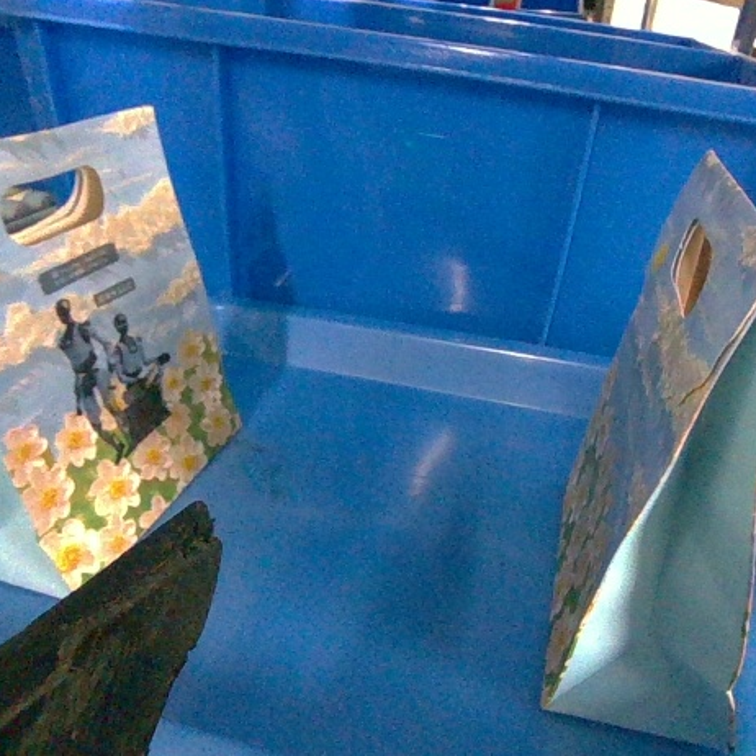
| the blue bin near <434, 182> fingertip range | 26.4 centimetres |
